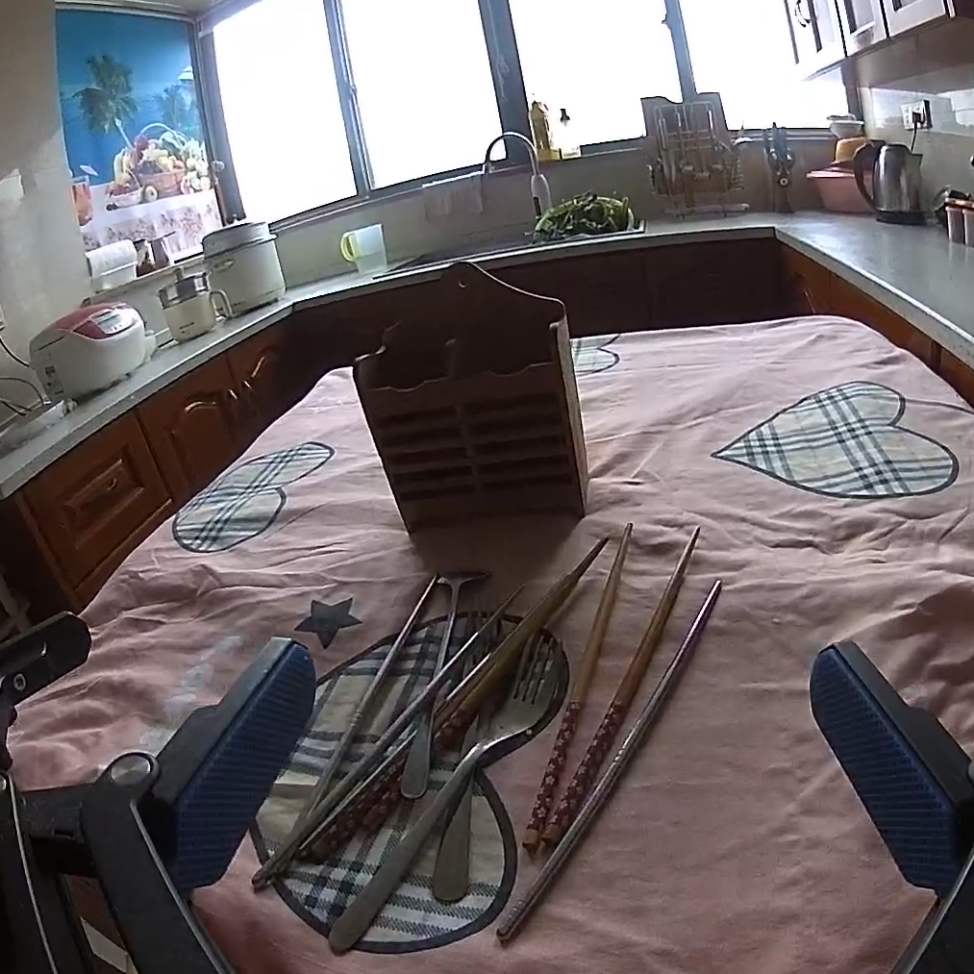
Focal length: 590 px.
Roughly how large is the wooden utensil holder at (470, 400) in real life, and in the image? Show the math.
Real size ≈ 18.9 cm
Opposite edges: (450, 267), (484, 516)
Apparent size = √((484 - 450)² + (516 - 267)²) = 251 px
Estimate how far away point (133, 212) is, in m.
1.646
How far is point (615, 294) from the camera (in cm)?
153.4
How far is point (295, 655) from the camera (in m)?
0.099
